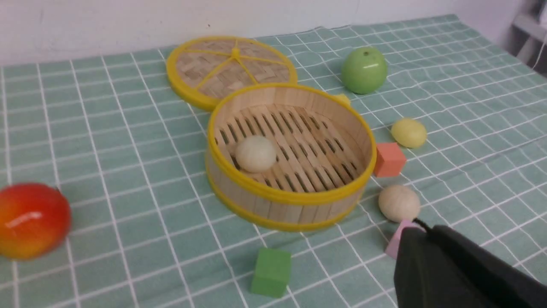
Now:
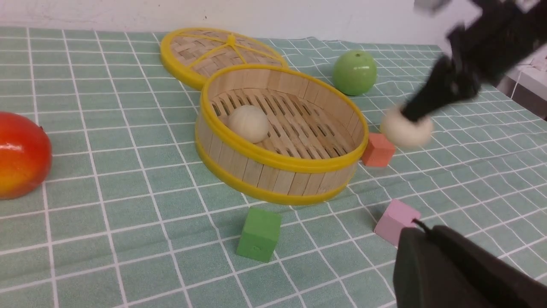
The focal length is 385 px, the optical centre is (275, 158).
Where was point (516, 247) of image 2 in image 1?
[530, 253]
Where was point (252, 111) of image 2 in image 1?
[259, 142]
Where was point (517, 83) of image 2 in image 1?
[544, 44]
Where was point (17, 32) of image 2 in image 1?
[28, 70]
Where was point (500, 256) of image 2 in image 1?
[514, 264]
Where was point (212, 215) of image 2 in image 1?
[225, 252]
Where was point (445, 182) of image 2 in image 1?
[459, 186]
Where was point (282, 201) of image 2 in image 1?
[293, 229]
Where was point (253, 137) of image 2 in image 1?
[260, 168]
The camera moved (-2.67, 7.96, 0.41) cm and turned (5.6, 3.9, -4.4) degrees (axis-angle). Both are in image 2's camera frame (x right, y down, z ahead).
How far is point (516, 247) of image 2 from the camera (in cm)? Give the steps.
Match in image 1: (530, 253)
Lens distortion: small
Corrected for the turn = (530, 253) rotated by (-5.6, -3.9, 4.4) degrees = (492, 308)
Disparity in y = 308 - 247 = 61 px
Pixels from centre = 308 - 158 = 150 px
Depth = (focal length · move down - pixels from centre · move ahead) / disparity = (385 · 7.96 - 150 · 0.41) / 61 = (3064.6 - 61.5) / 61 = 3003.1 / 61 = 49.2 cm
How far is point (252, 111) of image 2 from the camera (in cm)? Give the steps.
Match in image 1: (259, 142)
Lens distortion: small
Corrected for the turn = (259, 142) rotated by (-5.6, -3.9, 4.4) degrees = (232, 177)
Disparity in y = 177 - 111 = 66 px
Pixels from centre = 177 - 158 = 19 px
Depth = (focal length · move down - pixels from centre · move ahead) / disparity = (385 · 7.96 - 19 · 0.41) / 66 = (3064.6 - 7.79) / 66 = 3056.81 / 66 = 46.3 cm
